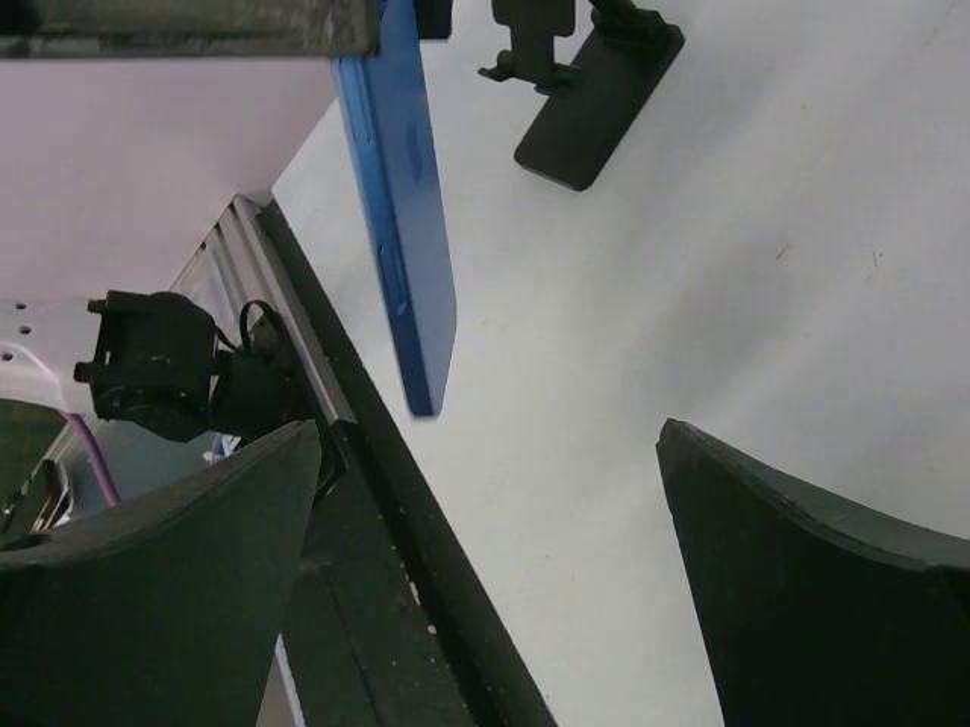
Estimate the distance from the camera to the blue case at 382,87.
approx. 5.5 inches

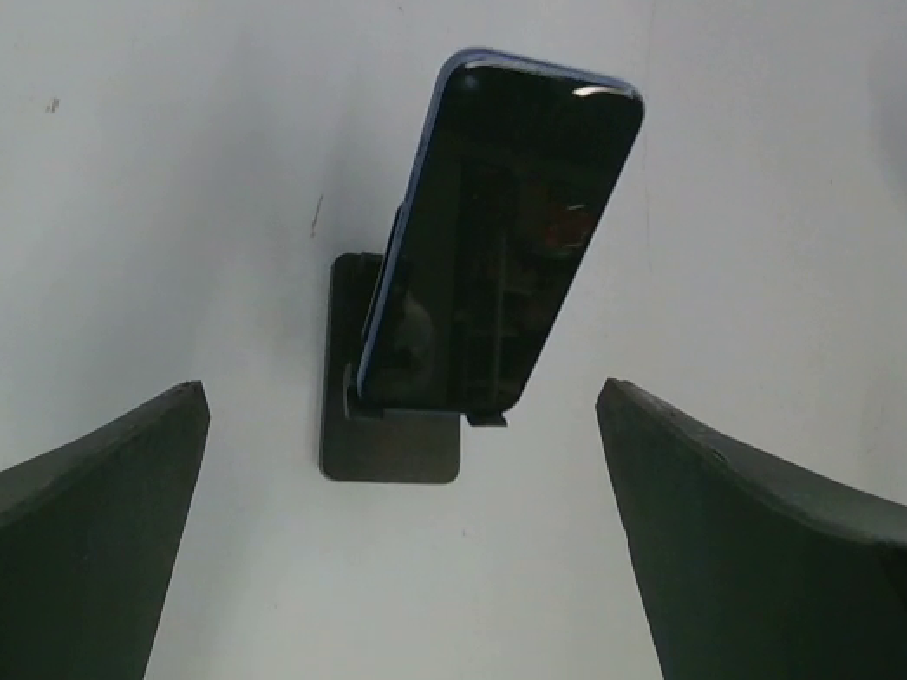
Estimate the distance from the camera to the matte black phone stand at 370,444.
approx. 13.3 inches

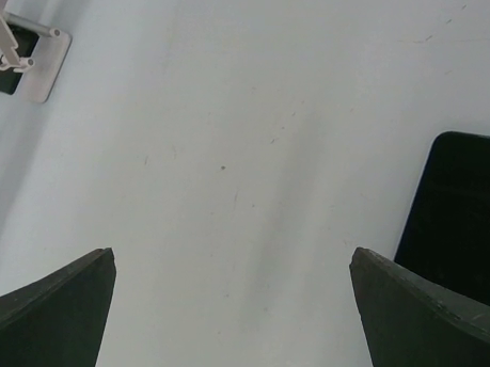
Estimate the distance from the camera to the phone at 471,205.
approx. 11.6 inches

